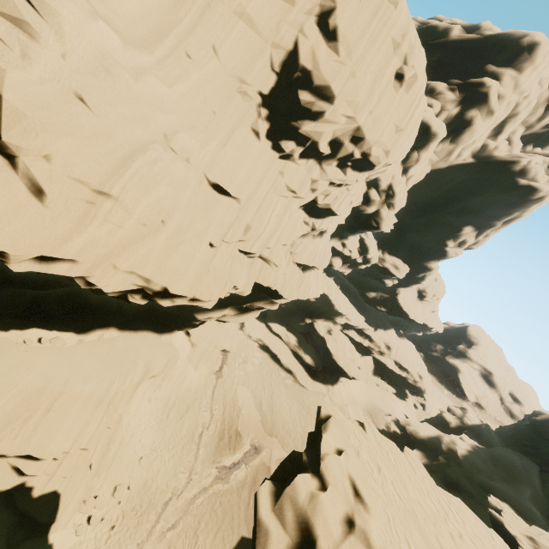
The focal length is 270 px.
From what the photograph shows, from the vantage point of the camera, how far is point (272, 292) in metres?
19.1

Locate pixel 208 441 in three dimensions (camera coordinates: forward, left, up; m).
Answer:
(24.19, 5.86, -14.70)

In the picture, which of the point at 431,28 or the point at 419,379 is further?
the point at 419,379

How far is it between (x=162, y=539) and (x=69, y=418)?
9954 mm

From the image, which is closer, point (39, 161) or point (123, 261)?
point (39, 161)

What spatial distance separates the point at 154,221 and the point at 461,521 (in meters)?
15.3

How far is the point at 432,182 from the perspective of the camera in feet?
114

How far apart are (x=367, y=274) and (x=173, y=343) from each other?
3393 centimetres

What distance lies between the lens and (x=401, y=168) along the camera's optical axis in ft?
87.0

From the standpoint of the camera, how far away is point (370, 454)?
9047 millimetres

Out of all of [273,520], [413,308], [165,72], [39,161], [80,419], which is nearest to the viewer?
[39,161]

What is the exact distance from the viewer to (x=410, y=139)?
60.5ft

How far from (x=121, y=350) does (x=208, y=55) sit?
21.4m

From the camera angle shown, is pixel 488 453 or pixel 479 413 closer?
pixel 488 453

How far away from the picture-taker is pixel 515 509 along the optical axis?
24203 mm

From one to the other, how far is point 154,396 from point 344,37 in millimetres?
28523

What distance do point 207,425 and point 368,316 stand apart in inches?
1378

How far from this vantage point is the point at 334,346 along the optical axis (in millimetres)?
38938

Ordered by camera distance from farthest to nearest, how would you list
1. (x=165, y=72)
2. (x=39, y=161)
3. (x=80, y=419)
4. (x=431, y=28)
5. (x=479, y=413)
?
(x=479, y=413), (x=431, y=28), (x=80, y=419), (x=165, y=72), (x=39, y=161)

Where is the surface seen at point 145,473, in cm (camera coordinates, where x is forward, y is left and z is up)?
(2005, 943, -1457)

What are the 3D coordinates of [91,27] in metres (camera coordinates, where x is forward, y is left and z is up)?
(6.14, 4.10, 5.52)

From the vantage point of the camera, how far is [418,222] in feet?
132

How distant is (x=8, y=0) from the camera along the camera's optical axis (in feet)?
15.9
